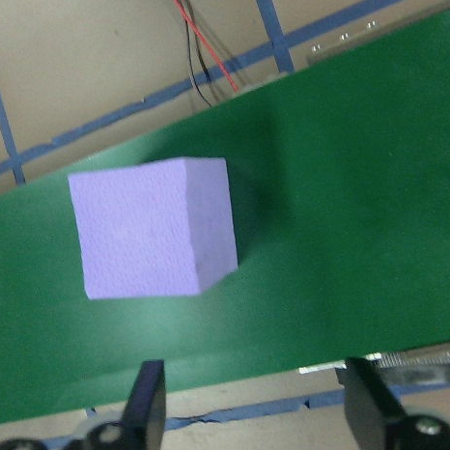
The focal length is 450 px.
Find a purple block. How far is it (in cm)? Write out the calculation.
Location: (152, 239)
Endpoints: (79, 242), (232, 219)
Apparent span = √((232 − 79)² + (242 − 219)²) = 155 px
Actual span ≈ 8.0 cm
Distance = focal length × actual span / apparent span = 450 × 8.0 / 155 = 23.2 cm
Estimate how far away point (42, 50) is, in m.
0.363
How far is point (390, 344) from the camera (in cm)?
22.7
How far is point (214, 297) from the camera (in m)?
0.255
